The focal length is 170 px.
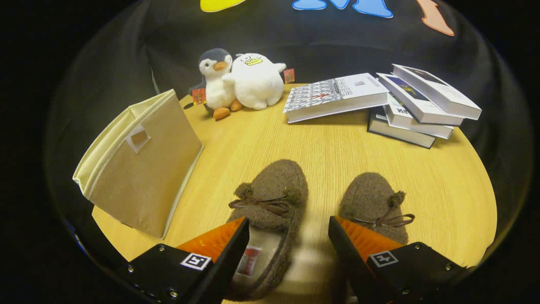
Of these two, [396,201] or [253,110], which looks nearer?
[396,201]

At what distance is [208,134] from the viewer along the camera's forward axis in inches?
17.06

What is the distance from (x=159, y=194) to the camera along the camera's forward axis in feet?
0.78

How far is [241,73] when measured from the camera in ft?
1.32

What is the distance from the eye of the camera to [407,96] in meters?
0.24

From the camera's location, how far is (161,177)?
0.25 m

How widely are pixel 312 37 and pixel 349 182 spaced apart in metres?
0.54

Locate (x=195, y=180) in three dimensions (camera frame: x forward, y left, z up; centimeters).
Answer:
(31.8, 15.7, -6.6)

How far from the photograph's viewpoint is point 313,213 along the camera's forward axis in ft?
0.74

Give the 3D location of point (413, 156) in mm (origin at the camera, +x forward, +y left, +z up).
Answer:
(238, -281, -9)

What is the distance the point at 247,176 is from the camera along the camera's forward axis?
0.30 metres

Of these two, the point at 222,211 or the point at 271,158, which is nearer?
the point at 222,211

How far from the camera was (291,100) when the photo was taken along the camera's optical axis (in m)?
0.41

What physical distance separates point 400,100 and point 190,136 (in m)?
0.48

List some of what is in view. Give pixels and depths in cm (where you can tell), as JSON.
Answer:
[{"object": "beige fabric storage box", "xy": [143, 170]}, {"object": "wooden table", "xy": [324, 150], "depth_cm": 30.5}, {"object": "white duck", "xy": [256, 79], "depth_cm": 40.1}, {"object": "penguin", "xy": [216, 81], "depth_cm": 41.5}]

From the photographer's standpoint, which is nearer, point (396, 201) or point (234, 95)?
point (396, 201)

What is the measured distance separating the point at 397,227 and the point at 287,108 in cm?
33.9

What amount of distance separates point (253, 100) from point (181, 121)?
0.712 ft
